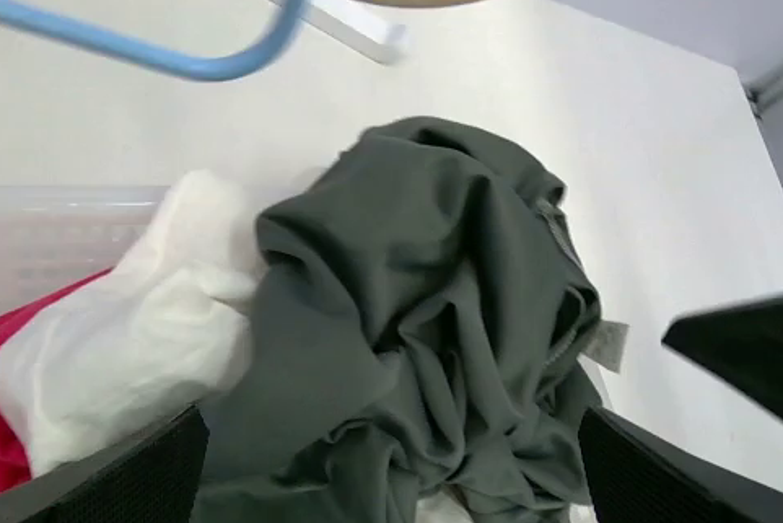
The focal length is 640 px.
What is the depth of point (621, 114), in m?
0.693
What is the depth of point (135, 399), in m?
0.220
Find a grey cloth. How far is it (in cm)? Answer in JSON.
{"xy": [425, 316], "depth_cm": 26.3}
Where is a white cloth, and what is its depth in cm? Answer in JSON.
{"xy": [150, 338], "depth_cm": 21.5}
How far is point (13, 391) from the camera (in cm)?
22.6
